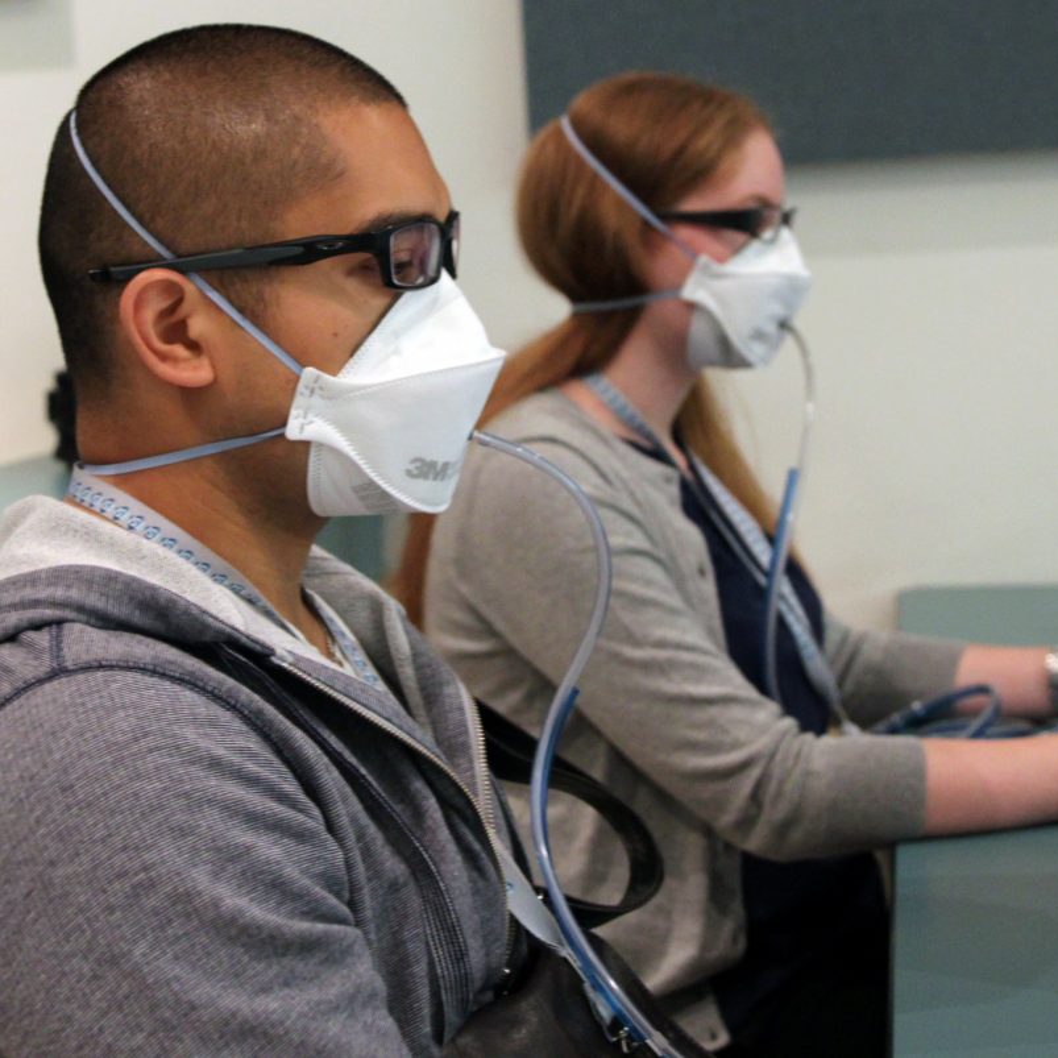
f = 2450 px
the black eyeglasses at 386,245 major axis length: 18 centimetres
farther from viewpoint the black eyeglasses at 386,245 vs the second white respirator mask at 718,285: the second white respirator mask
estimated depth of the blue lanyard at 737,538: 164 centimetres
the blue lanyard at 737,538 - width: 2 centimetres
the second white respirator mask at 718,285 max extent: 20 centimetres
